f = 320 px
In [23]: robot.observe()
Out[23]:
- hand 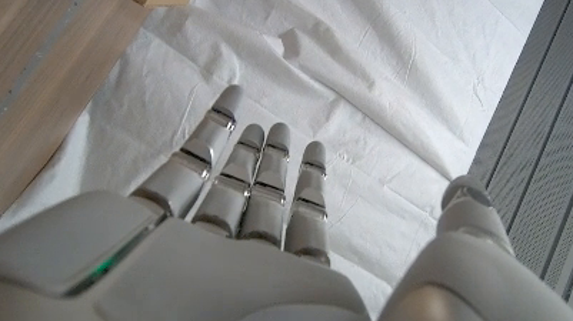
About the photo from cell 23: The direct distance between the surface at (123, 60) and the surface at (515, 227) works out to 155.7 centimetres.
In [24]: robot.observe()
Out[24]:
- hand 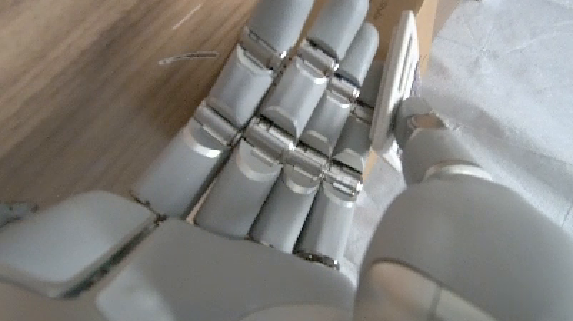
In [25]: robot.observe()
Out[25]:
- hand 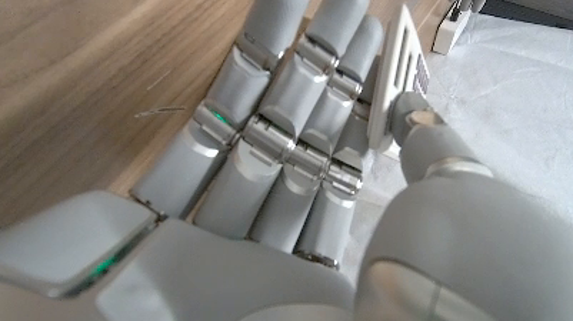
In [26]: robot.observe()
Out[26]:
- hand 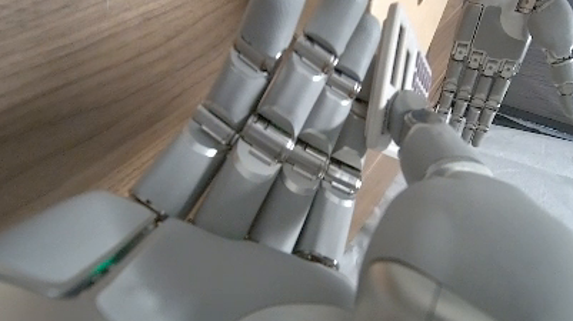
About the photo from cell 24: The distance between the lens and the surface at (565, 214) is 55.3 centimetres.
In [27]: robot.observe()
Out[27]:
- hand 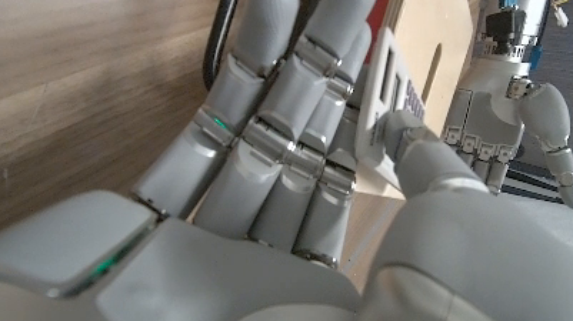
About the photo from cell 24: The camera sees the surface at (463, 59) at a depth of 70.1 centimetres.
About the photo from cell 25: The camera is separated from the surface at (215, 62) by 23.8 centimetres.
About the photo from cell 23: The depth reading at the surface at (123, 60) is 60.8 centimetres.
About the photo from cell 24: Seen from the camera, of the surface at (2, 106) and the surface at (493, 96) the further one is the surface at (493, 96).
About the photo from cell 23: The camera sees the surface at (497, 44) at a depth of 89.5 centimetres.
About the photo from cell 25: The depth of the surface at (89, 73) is 17.2 centimetres.
